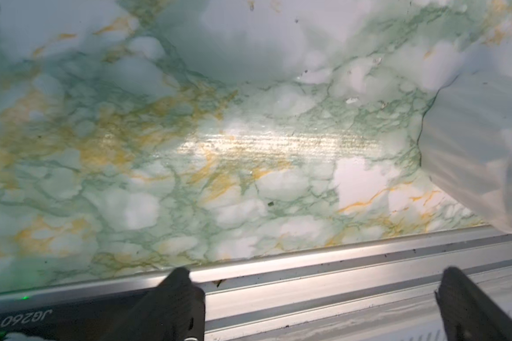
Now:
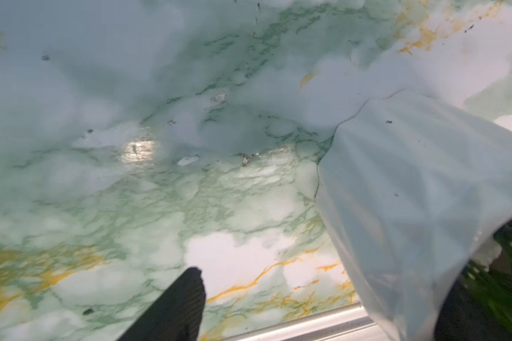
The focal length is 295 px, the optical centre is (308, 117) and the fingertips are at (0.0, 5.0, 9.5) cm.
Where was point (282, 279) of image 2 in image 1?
[386, 202]
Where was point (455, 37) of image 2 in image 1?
out of view
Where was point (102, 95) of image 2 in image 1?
[318, 49]
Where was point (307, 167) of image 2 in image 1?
[416, 117]
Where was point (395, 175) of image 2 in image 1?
[501, 107]
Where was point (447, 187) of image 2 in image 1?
out of view
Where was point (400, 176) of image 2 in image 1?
[504, 107]
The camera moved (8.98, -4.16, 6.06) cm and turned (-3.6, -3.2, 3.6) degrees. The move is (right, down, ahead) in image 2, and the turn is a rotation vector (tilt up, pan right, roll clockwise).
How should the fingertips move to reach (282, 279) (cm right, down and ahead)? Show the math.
In image 1: (386, 202)
Lens distortion: small
With the camera's turn undone = (386, 202) rotated by (3.6, 3.2, -3.6) degrees = (407, 178)
Shift in x = 407 − 282 = 125 px
Pixels from centre = 407 − 308 = 99 px
Depth = (focal length × move right − pixels from centre × move ahead) ÷ shift = (295 × 8.98 − 99 × 6.06) ÷ 125 = (2649.1 − 599.94) ÷ 125 = 2049.16 ÷ 125 = 16.4 cm
Right of the camera ≈ -1.5 cm
Down from the camera ≈ 8.5 cm
From the fingertips = (right, down, depth) − fingertips = (-1.5, 8.5, 16.4) − (0.0, 5.0, 9.5) = (-1.5, 3.5, 6.9) cm
If I closed now, would that point be between the fingertips? no
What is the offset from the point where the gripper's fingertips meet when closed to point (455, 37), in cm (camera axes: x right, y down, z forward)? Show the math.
In image 1: out of view, so can't triangulate
Estimated depth ≈ 15.1 cm
Right of the camera ≈ 7.5 cm
Down from the camera ≈ -3.8 cm
From the fingertips = (right, down, depth) − fingertips = (7.5, -3.8, 15.1) − (0.0, 5.0, 9.5) = (7.5, -8.8, 5.6) cm
If I closed now, would that point be between the fingertips? no
